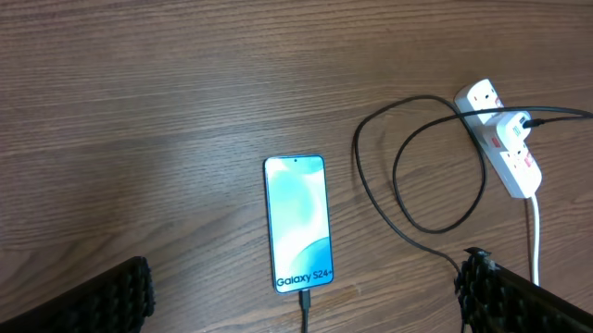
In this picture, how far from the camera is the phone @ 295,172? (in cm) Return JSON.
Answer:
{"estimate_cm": 35.9}
